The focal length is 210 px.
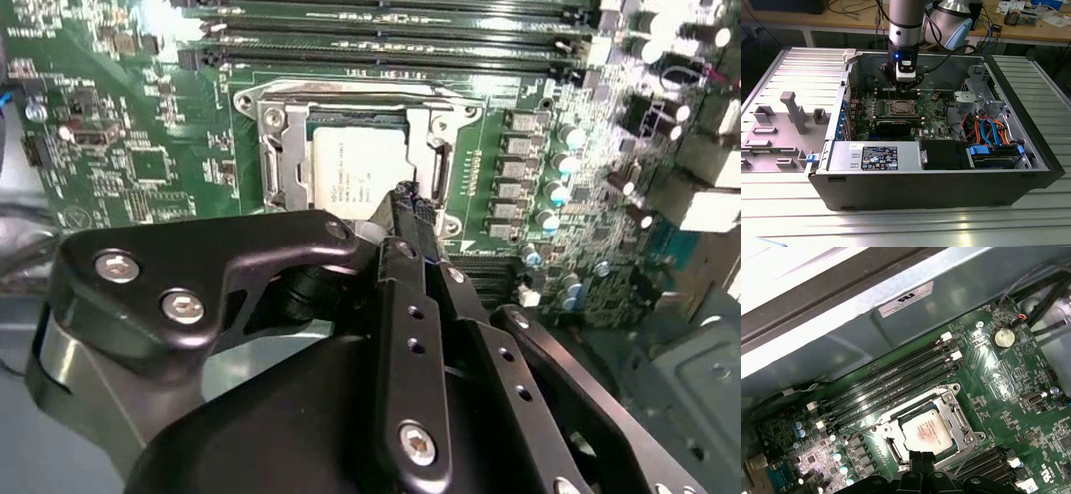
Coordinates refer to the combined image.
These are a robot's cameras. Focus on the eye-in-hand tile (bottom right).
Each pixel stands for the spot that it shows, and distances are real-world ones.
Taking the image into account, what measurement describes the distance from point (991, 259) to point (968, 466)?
0.605 ft

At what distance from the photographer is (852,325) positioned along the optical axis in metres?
0.104

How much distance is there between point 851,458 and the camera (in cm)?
21.5

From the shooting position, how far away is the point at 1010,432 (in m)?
0.210

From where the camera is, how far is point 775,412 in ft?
0.686

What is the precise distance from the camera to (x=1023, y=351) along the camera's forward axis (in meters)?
0.212

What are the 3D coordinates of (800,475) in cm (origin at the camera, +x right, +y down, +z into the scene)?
(-11.2, 11.2, 21.6)

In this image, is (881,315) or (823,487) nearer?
(881,315)

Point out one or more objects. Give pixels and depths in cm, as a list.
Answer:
- green circuit board [1011,401]: 21.1 cm

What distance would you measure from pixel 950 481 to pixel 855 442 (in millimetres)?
130

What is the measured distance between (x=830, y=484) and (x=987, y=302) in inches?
9.89

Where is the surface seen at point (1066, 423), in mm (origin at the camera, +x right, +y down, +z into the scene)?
(162, 54, 208)

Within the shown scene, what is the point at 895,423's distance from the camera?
0.207 m

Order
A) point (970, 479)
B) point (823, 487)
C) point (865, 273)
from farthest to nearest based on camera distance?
point (823, 487) > point (970, 479) > point (865, 273)

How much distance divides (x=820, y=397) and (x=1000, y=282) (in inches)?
7.89

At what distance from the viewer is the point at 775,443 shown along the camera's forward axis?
8.57 inches

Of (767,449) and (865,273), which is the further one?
(767,449)

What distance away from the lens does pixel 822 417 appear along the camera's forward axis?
206mm
